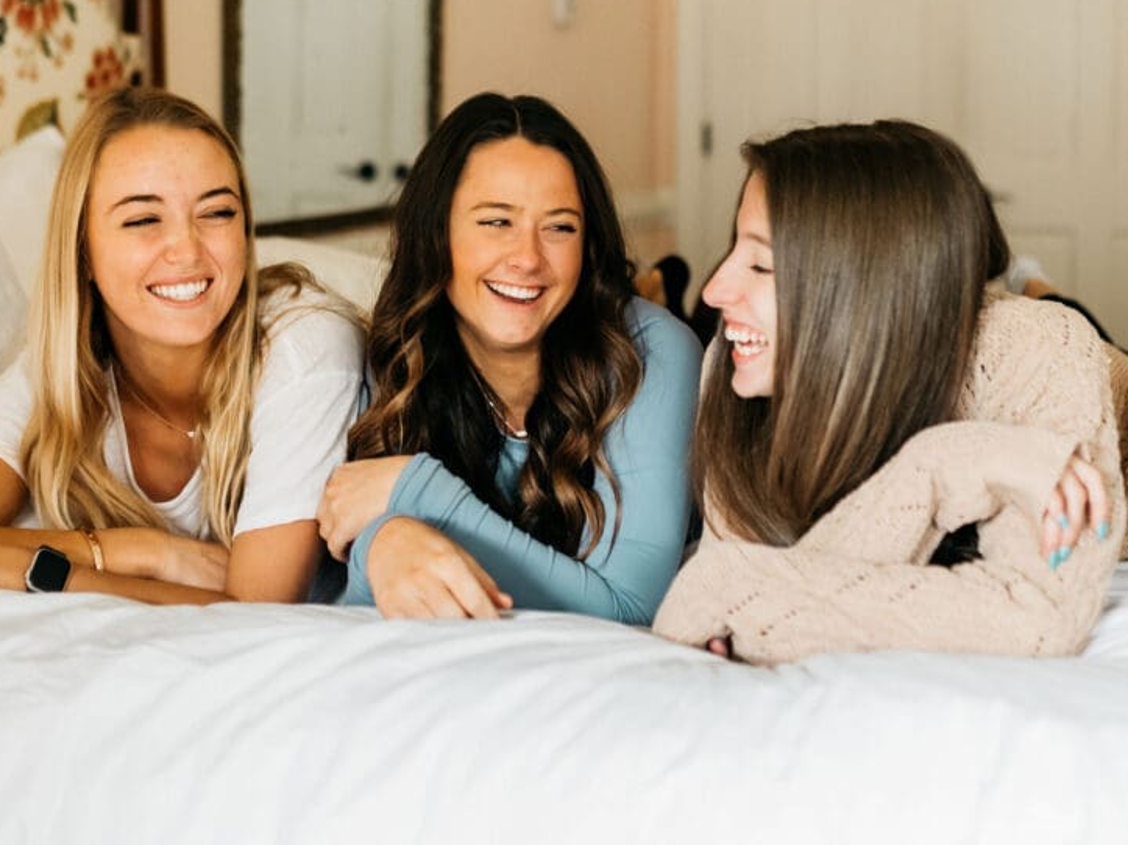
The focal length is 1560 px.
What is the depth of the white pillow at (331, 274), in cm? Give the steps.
Edge pixels: (257, 238), (378, 296)
Actual size ≈ 22.0 cm
Size in the image = √((378 - 257)² + (296 - 238)²) = 134 px
Depth = focal length · actual size / size in the image = 1560 · 22.0 / 134 = 256.1 cm
